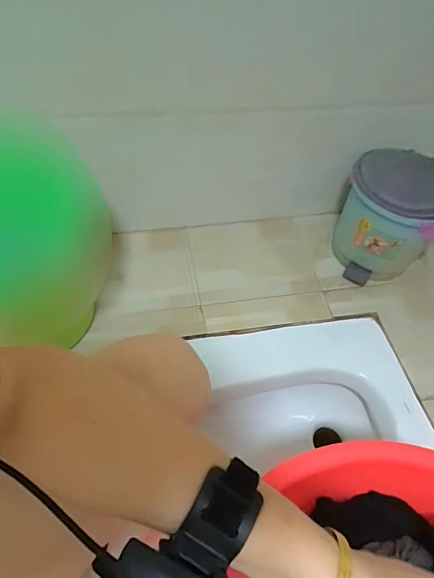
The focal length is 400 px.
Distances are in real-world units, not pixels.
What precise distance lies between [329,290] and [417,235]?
9.00 inches

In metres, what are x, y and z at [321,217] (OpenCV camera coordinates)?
(0.282, -0.194, 1.097)

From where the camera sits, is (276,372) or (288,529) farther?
(276,372)

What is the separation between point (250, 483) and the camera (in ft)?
0.798

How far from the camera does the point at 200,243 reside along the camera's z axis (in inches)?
41.33

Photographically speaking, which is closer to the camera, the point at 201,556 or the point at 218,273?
the point at 201,556

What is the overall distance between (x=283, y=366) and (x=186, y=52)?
0.610 m

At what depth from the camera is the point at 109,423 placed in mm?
242

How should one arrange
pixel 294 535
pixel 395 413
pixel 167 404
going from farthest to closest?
pixel 395 413 > pixel 167 404 > pixel 294 535

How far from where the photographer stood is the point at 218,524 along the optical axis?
226 mm

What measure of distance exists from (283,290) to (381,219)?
27.0 cm

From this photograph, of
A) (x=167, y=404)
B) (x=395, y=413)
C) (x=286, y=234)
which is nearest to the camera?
(x=167, y=404)

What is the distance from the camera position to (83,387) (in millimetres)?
239

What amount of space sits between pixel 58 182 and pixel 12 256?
13.8 cm

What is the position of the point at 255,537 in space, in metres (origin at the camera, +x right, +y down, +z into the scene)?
(0.022, 0.140, 0.227)

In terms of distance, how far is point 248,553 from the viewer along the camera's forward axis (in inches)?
8.93

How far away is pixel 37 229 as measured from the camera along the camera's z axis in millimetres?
513

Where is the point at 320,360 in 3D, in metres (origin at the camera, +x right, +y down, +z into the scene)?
(0.221, 0.152, 0.863)

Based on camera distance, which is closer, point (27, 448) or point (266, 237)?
point (27, 448)

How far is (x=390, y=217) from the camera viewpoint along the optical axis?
0.874 metres

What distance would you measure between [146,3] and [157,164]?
646 mm

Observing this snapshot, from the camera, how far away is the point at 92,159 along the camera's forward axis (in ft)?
3.286

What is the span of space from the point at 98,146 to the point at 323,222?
1.974 feet
